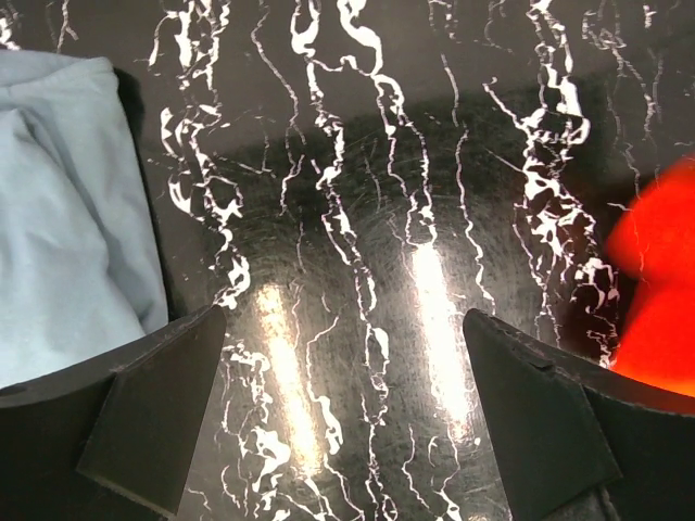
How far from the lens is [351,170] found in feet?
1.07

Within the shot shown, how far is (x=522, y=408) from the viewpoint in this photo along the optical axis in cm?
10.1

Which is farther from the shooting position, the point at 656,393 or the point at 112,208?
the point at 112,208

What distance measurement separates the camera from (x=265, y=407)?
1.146 ft

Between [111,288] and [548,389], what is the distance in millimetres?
289

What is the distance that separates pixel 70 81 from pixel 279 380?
0.26 meters

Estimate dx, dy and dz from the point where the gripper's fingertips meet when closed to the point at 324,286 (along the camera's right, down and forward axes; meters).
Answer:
(-0.018, -0.002, 0.189)

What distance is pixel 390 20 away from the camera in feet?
1.03

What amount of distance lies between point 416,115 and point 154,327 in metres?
0.25

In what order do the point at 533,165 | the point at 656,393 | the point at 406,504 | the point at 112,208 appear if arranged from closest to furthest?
the point at 656,393 < the point at 112,208 < the point at 533,165 < the point at 406,504

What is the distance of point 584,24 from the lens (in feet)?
1.05

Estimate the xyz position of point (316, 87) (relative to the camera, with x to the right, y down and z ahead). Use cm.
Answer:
(-2.5, -13.4, 31.8)

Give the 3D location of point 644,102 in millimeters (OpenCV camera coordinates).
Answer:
(232, -127, 328)

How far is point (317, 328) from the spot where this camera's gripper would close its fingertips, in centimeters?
19.7

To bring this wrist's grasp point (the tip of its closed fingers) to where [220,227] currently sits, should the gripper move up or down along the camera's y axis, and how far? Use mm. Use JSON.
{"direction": "up", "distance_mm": 48}

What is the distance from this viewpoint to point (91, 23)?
306mm

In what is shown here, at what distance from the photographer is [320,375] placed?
347 millimetres

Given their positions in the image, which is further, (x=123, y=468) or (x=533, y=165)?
(x=533, y=165)

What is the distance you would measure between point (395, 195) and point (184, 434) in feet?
0.82

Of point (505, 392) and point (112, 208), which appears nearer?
point (505, 392)

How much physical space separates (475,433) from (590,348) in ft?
0.40

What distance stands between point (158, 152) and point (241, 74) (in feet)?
0.28

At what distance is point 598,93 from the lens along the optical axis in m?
0.33

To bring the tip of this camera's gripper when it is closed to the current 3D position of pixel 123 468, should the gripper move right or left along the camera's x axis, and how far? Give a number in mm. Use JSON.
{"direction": "left", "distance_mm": 44}

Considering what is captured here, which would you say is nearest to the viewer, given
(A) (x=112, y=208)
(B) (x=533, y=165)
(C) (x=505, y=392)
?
(C) (x=505, y=392)

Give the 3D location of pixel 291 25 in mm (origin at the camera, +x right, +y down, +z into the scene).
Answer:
(-43, -177, 311)

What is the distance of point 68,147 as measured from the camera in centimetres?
28.1
